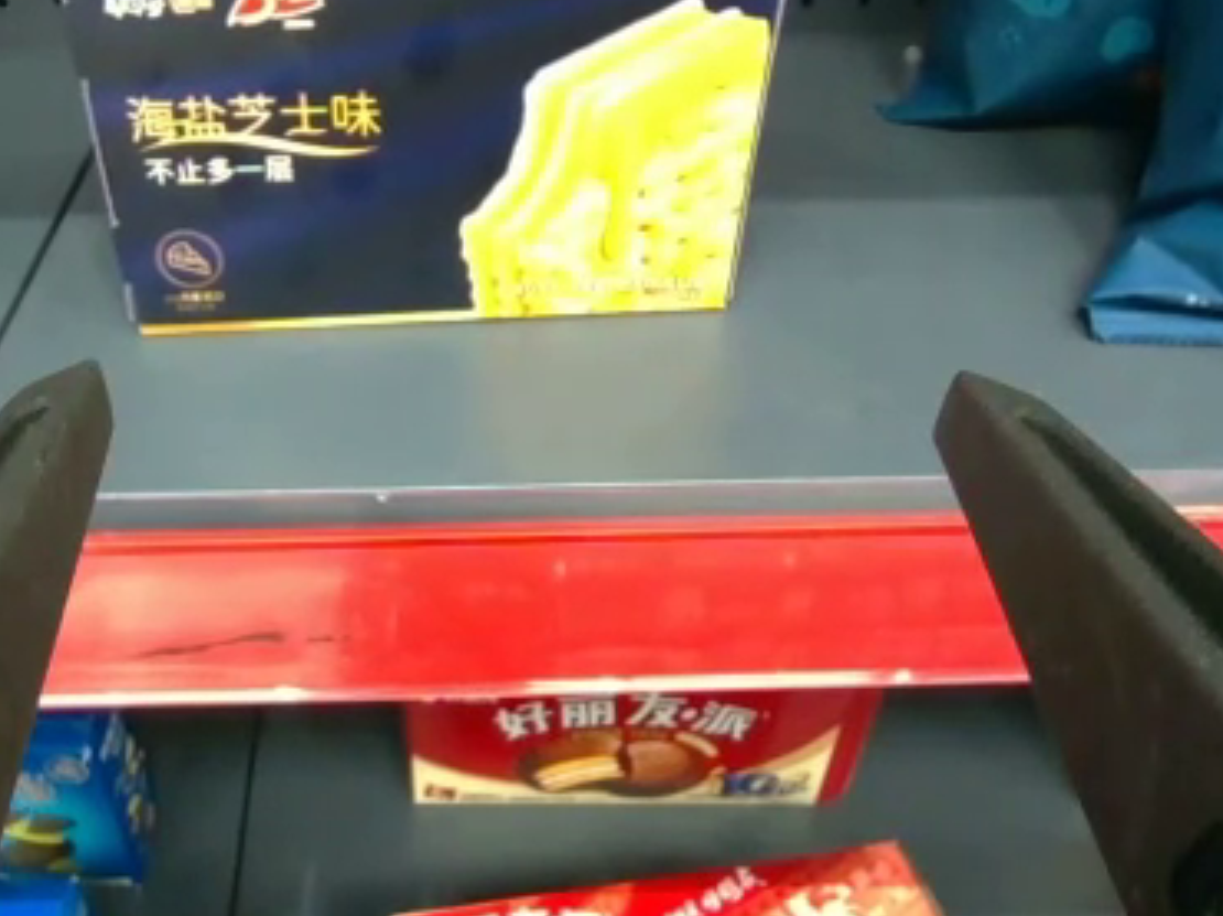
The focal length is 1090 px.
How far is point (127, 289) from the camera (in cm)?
29.4
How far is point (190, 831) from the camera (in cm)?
59.8
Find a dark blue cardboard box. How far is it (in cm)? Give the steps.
Pixel: (428, 67)
Edges: (90, 110), (764, 86)
Size in the image = √((764 − 90)² + (110 − 86)²) = 674 px
Real size ≈ 17.4 cm
Distance = focal length × real size ÷ size in the image = 1090 × 17.4 ÷ 674 = 28.1 cm
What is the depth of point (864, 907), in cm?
51.5
